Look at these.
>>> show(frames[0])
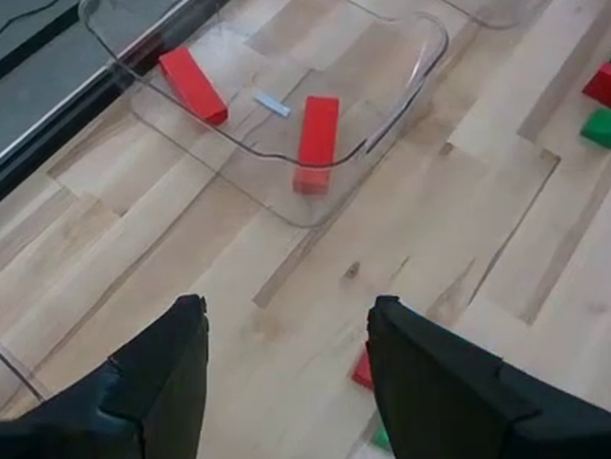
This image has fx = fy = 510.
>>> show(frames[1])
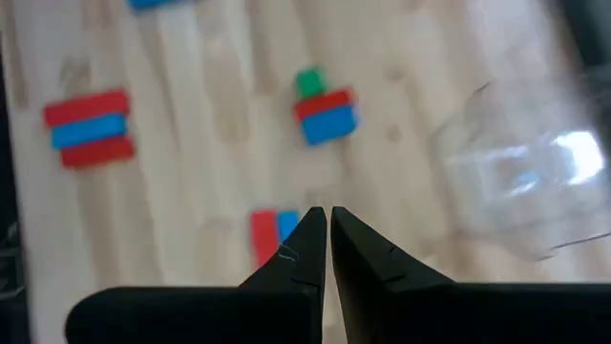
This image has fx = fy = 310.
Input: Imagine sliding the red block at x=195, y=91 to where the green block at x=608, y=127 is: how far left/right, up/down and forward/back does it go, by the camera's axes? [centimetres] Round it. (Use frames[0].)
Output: right: 35 cm / down: 4 cm / back: 3 cm
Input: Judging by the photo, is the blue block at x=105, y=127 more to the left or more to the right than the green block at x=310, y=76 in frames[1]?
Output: left
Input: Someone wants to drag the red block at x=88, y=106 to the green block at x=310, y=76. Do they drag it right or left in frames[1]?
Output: right
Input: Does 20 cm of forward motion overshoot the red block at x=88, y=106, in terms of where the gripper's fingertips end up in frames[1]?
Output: no
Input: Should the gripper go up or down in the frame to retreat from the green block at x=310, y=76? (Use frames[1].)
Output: down
